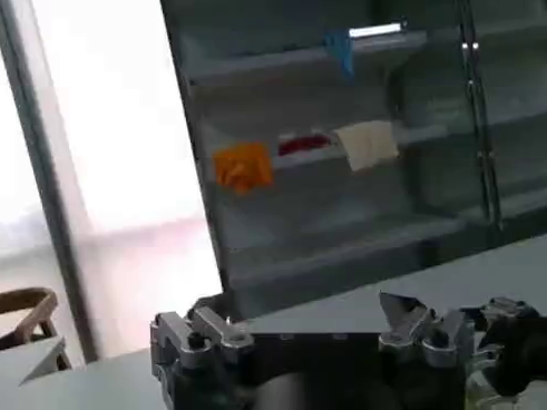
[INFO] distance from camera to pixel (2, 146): 5.4 ft
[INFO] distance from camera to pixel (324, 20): 5.4 ft
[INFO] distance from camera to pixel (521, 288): 1.9 ft
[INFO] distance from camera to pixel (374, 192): 5.5 ft
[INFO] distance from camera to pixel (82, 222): 5.6 ft
